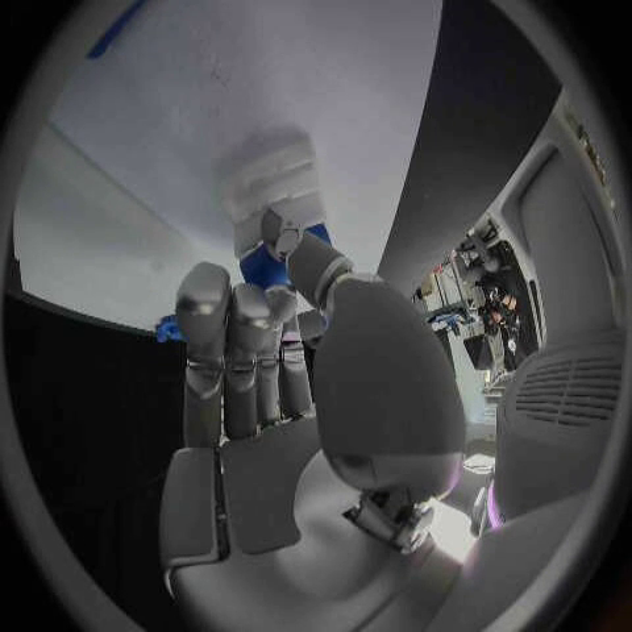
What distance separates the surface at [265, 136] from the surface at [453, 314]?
1.336 m
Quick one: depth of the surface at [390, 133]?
0.075 m
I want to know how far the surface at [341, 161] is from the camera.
0.089 m
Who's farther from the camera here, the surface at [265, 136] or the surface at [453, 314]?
the surface at [453, 314]
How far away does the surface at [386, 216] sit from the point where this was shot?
0.142 m
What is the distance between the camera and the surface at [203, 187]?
0.082 m
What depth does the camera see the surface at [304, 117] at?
0.064 m
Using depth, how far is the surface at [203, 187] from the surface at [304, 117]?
0.065 m
